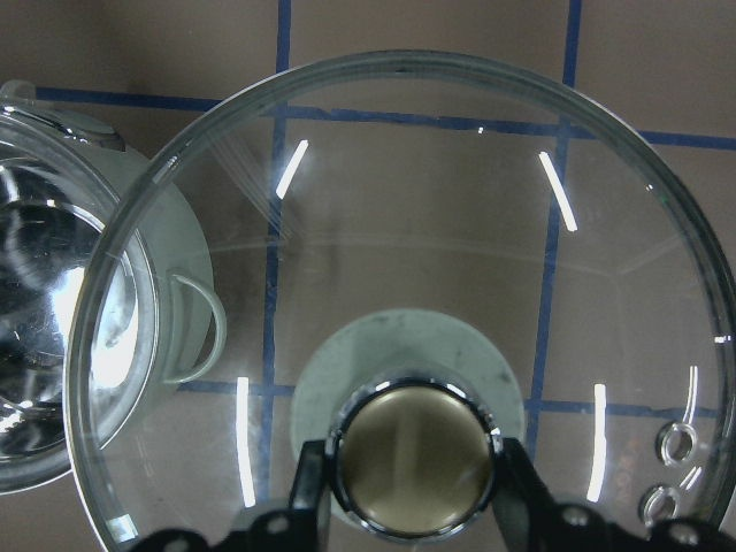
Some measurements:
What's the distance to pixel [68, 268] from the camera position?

40.7 cm

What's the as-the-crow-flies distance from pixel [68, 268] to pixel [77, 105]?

13.5 cm

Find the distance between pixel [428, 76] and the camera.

18.5 cm

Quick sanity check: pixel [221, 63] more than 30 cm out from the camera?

Yes

